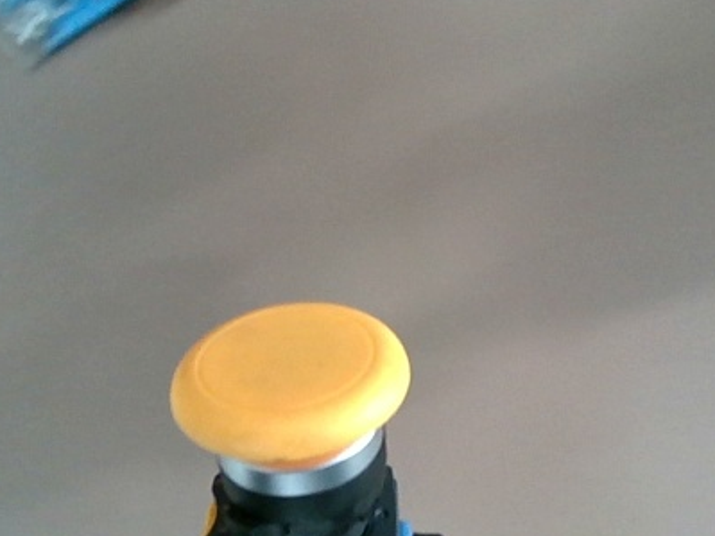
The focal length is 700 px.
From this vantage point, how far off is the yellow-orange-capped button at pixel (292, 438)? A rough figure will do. ~98 mm
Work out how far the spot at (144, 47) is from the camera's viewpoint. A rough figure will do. ~183 mm
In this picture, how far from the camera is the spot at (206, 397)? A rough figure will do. ~102 mm
